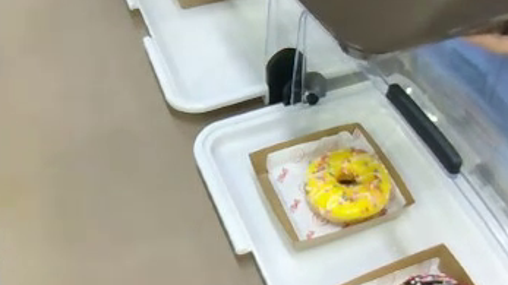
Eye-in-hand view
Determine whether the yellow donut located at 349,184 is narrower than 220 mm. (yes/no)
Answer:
Yes.
